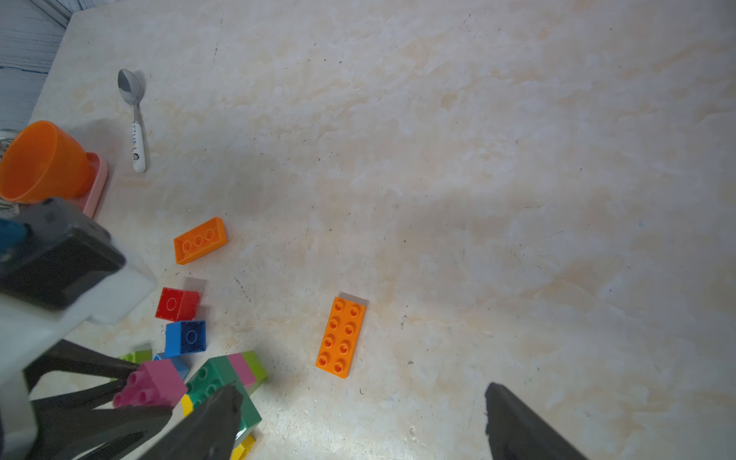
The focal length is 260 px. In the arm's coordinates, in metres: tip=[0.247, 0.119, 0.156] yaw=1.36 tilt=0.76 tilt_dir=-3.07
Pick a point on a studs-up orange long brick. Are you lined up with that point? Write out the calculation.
Studs-up orange long brick: at (349, 312)
Where the gripper would land if lowered vertically: (406, 348)
Gap right in the picture ≈ -0.051 m
Gap up in the picture ≈ 0.029 m
Picture right, in the arm's axes = (cos(yaw), sin(yaw)) = (cos(1.36), sin(1.36)) = (0.209, 0.978)
Picture up, in the arm's axes = (-sin(yaw), cos(yaw)) = (-0.978, 0.209)
Move = gap right × picture right + gap up × picture up = -0.051 × (0.209, 0.978) + 0.029 × (-0.978, 0.209) = (-0.039, -0.044) m
New position = tip + move = (0.247, 0.119) + (-0.039, -0.044) = (0.208, 0.075) m
Distance to move = √((-0.039)² + (-0.044)²) = 0.059 m
Lined up (within 0.02 m)? 0.059 ≥ 0.02, so no
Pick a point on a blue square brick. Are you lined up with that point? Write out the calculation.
Blue square brick: at (185, 332)
Where the gripper would land if lowered vertically: (406, 348)
Gap right in the picture ≈ -0.224 m
Gap up in the picture ≈ 0.009 m
Picture right, in the arm's axes = (cos(yaw), sin(yaw)) = (cos(1.36), sin(1.36)) = (0.209, 0.978)
Picture up, in the arm's axes = (-sin(yaw), cos(yaw)) = (-0.978, 0.209)
Move = gap right × picture right + gap up × picture up = -0.224 × (0.209, 0.978) + 0.009 × (-0.978, 0.209) = (-0.056, -0.217) m
New position = tip + move = (0.247, 0.119) + (-0.056, -0.217) = (0.191, -0.098) m
Distance to move = √((-0.056)² + (-0.217)²) = 0.224 m
Lined up (within 0.02 m)? 0.224 ≥ 0.02, so no
